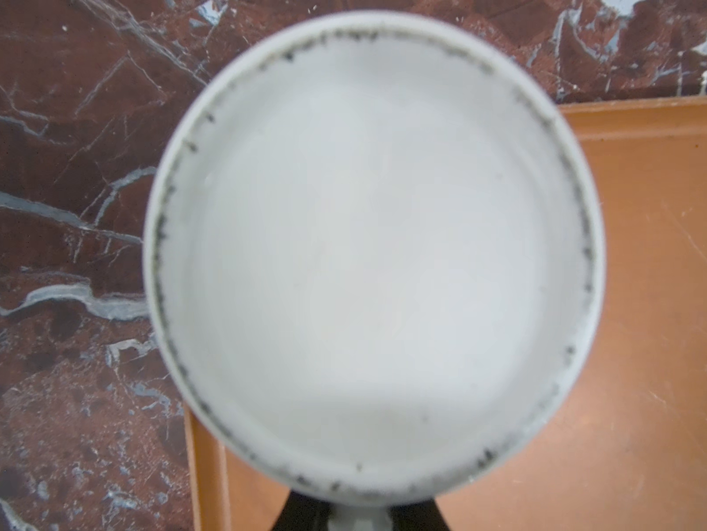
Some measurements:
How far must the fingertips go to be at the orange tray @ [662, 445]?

0.140 m

